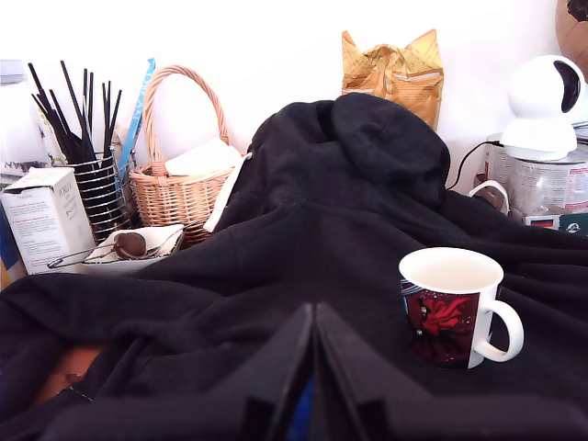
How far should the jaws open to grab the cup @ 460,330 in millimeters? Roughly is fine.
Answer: 74mm.
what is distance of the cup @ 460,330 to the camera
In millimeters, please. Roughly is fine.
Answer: 325mm.
